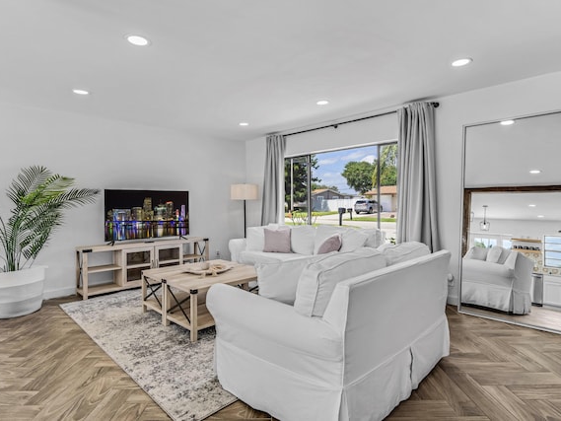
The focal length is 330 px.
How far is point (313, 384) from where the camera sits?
1674 mm

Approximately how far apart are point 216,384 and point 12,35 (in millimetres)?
2855

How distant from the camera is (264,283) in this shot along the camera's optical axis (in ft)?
6.50

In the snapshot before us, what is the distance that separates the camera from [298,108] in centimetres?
431

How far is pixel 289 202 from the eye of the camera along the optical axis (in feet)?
19.5

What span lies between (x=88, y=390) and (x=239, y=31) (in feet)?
8.73

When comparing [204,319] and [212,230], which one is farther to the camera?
[212,230]

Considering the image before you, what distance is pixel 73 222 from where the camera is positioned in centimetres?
448

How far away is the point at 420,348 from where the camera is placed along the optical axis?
86.1 inches

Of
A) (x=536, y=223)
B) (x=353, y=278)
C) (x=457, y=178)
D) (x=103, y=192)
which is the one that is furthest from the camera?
(x=103, y=192)

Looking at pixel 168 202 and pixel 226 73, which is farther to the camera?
pixel 168 202

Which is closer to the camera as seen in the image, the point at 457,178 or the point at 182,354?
the point at 182,354

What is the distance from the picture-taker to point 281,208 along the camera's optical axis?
19.3ft

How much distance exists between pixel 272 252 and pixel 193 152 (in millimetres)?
2316

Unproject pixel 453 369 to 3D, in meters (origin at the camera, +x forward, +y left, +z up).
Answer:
(2.41, -1.27, -1.17)

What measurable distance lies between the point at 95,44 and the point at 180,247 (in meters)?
3.15

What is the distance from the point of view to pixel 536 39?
2.49 meters

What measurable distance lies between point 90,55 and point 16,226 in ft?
7.49

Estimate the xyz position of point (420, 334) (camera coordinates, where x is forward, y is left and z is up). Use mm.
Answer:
(2194, -941, -835)

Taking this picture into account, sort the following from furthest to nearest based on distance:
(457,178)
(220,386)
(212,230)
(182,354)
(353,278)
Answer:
(212,230) > (457,178) > (182,354) > (220,386) > (353,278)

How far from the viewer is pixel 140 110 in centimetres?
434

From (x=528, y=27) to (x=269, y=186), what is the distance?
422 centimetres

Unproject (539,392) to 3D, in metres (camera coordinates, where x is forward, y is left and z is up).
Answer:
(2.12, -1.69, -1.19)
